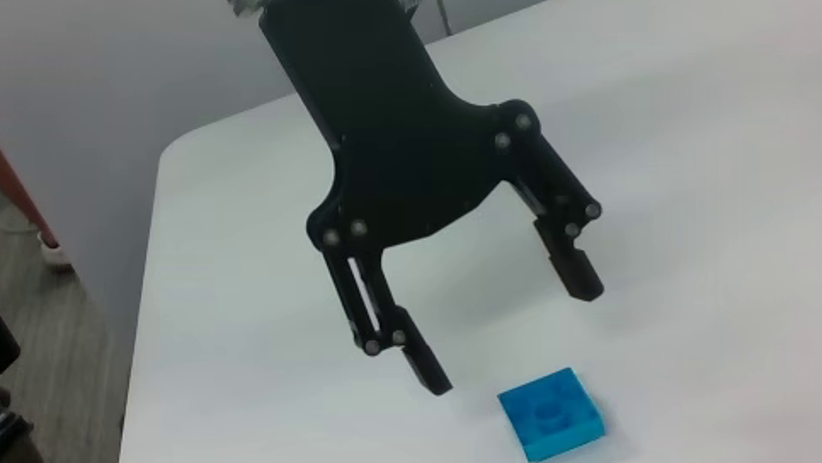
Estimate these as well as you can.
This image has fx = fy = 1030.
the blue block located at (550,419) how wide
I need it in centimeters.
3.1 centimeters.
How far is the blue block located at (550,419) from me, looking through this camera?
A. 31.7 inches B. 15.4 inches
B. 15.4 inches
